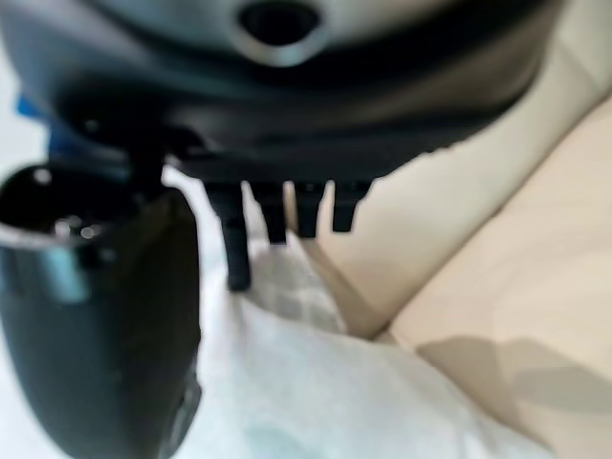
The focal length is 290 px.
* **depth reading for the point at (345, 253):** 310 millimeters.
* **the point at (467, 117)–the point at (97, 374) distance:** 99 millimeters.
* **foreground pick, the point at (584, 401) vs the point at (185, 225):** The point at (185, 225).
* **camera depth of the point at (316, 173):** 78 millimeters.
